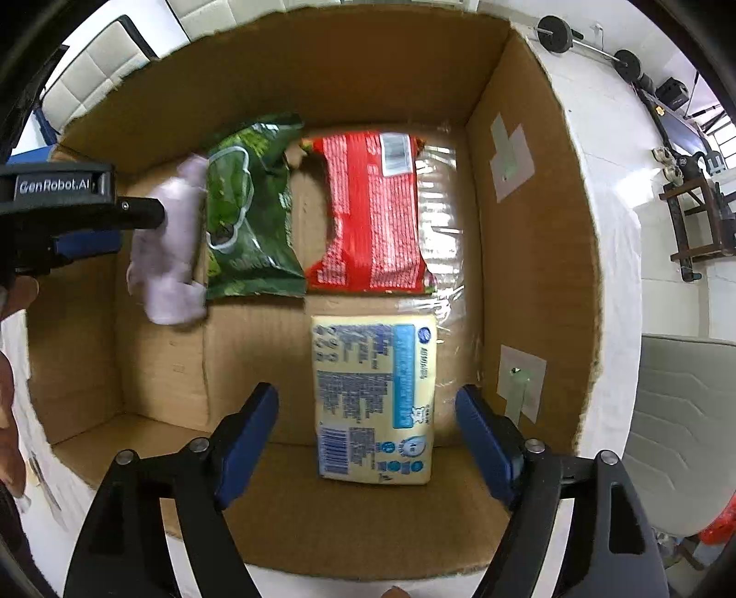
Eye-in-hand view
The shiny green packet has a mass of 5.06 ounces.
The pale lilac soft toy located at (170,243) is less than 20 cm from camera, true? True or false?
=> true
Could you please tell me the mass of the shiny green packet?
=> The shiny green packet has a mass of 5.06 ounces.
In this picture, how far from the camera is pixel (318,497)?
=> 12.3 cm
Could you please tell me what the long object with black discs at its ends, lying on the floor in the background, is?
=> It is a barbell.
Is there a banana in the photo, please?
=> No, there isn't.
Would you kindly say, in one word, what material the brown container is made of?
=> Cardboard
